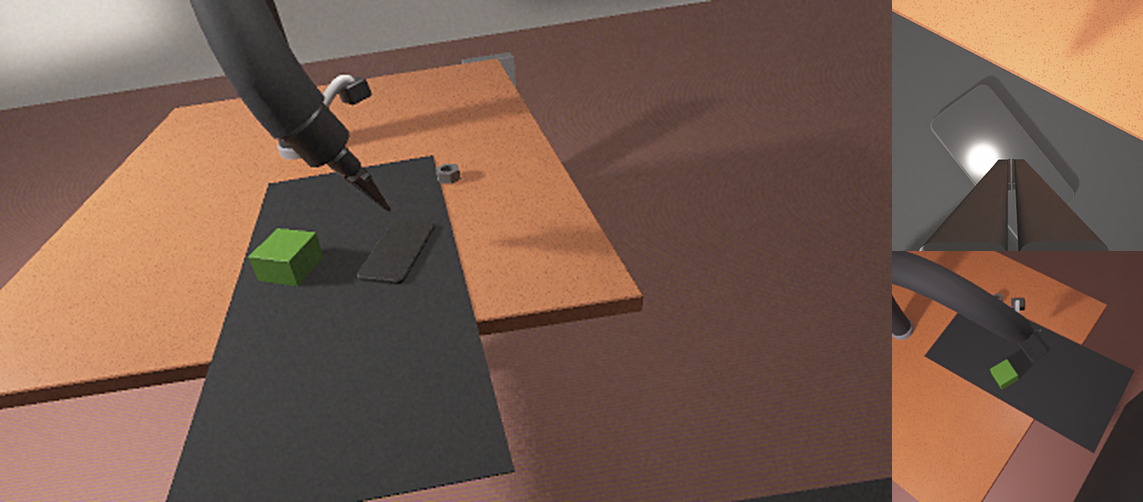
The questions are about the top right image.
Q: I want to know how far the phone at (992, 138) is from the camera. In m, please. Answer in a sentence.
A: Along the camera's viewing axis, the phone at (992, 138) is 0.21m out.
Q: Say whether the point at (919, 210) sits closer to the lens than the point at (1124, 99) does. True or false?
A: True.
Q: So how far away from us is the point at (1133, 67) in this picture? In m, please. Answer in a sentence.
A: In this image, the depth of the point at (1133, 67) is roughly 0.26m.
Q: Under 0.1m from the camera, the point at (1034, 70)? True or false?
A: False.
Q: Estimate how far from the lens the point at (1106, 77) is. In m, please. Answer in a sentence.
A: Along the camera's viewing axis, the point at (1106, 77) is 0.26m out.
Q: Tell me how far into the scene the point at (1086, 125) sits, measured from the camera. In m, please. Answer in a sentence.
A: The camera sees the point at (1086, 125) at a depth of 0.24m.
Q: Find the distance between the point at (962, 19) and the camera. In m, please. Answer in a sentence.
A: The point at (962, 19) sits 0.24m from the camera.
